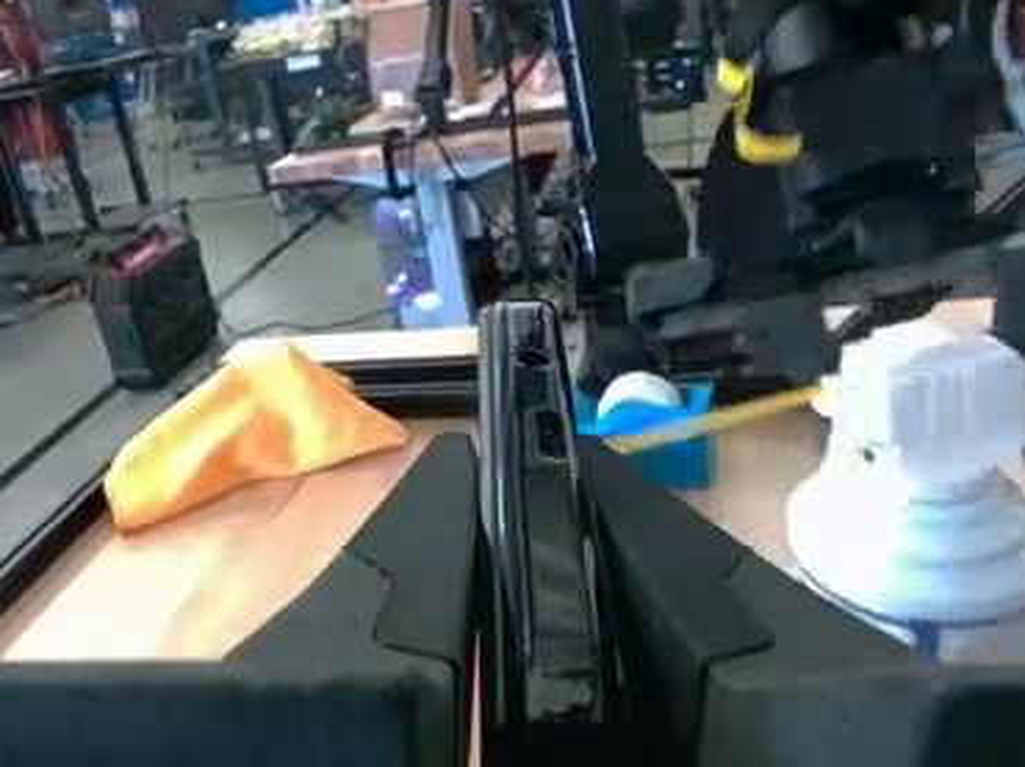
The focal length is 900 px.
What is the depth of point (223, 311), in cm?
354.8
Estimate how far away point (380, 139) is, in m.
2.35
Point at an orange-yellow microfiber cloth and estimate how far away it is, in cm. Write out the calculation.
Position in the image: (275, 422)
Opposite edges: (111, 467), (352, 391)
Apparent span = √((352 - 111)² + (467 - 391)²) = 253 px
Physical span ≈ 18.2 cm
Distance = focal length · physical span / apparent span = 900 · 18.2 / 253 = 64.7 cm
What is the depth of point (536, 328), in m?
0.11
